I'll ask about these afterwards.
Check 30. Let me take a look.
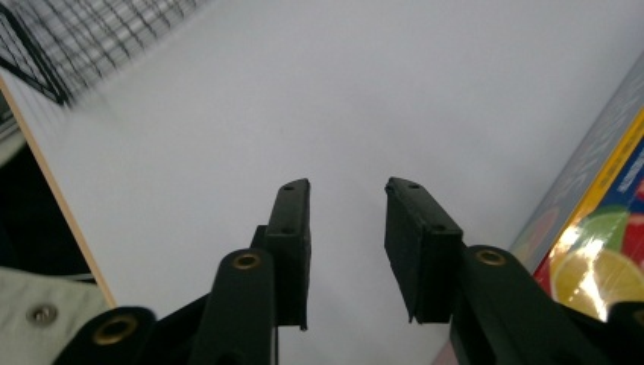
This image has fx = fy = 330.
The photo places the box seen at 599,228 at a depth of 119 mm.
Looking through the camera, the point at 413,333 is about 169 mm away.
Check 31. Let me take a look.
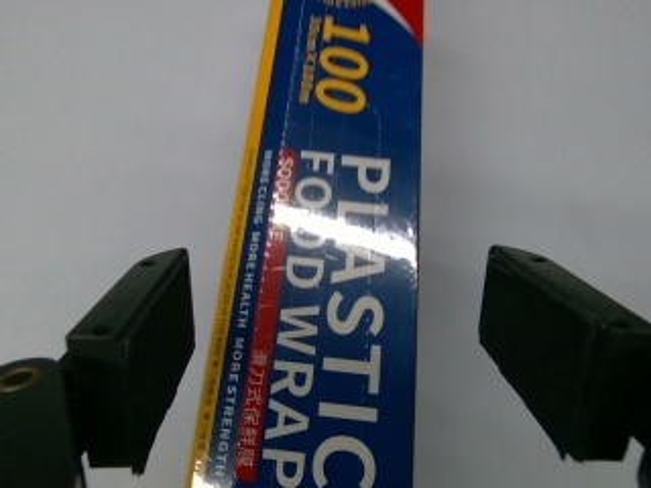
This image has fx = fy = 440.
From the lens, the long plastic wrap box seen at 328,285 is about 111 mm away.
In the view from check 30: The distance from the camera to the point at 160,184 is 217 mm.
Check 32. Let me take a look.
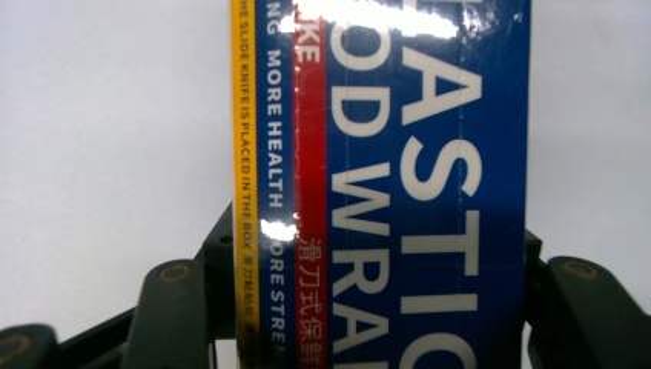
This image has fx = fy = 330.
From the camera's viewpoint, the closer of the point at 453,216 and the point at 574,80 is the point at 453,216.
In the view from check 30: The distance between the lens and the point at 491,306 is 57 mm.
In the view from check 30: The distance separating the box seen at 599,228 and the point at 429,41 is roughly 162 mm.
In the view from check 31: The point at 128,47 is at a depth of 211 mm.
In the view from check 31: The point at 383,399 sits 102 mm from the camera.
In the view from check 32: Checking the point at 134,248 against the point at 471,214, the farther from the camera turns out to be the point at 134,248.
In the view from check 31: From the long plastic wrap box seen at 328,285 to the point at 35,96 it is 186 mm.
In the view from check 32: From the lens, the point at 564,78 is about 166 mm away.
